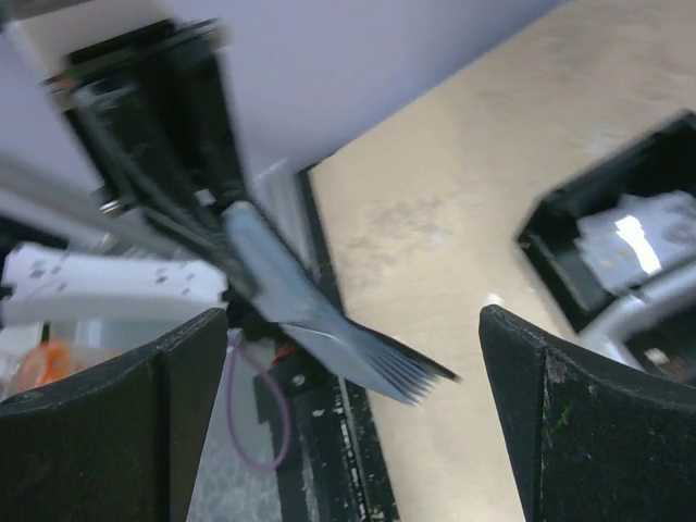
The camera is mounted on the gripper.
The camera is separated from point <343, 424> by 515 mm.
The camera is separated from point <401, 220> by 579 mm.
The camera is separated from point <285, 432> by 545 mm.
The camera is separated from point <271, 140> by 699 mm.
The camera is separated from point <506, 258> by 484 mm.
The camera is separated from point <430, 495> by 438 mm.
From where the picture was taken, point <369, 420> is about 503 mm away.
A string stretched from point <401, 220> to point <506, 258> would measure 153 mm.
